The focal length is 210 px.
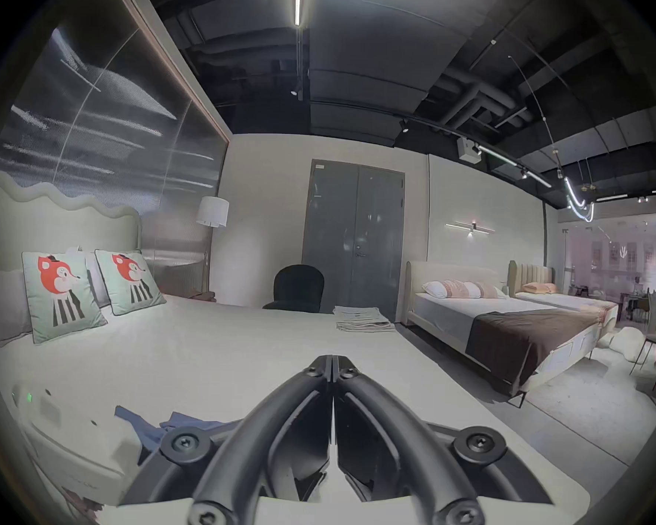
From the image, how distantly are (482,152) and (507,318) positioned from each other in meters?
3.61

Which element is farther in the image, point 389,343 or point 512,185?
point 512,185

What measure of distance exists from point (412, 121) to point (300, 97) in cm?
215.8

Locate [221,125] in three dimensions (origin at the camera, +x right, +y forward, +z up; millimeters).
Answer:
(-1537, 2363, 1944)

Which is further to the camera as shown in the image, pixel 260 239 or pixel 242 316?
pixel 260 239

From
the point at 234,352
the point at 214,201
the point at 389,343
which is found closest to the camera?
the point at 234,352

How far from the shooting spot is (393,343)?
859mm

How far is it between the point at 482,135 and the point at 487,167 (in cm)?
71.1

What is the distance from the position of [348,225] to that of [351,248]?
12.84 inches

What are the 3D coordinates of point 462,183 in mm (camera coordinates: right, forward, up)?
(2317, 3007, 1394)

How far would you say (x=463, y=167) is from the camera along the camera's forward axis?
3014mm

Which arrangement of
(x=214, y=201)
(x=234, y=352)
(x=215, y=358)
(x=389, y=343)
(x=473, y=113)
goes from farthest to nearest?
1. (x=473, y=113)
2. (x=214, y=201)
3. (x=389, y=343)
4. (x=234, y=352)
5. (x=215, y=358)

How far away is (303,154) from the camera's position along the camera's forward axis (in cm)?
284.9

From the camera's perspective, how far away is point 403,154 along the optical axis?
2.96 meters

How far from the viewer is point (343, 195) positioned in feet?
9.53

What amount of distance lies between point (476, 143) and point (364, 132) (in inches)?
64.81

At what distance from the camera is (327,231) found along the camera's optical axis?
2.90 meters

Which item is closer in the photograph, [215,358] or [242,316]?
[215,358]

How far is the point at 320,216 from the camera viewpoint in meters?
2.88

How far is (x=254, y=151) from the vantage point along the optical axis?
2.80 m

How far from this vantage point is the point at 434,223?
2970mm

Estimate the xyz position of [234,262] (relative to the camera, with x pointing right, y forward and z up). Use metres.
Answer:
(-1.302, 2.749, 0.001)

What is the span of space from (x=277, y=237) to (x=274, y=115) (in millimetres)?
2030
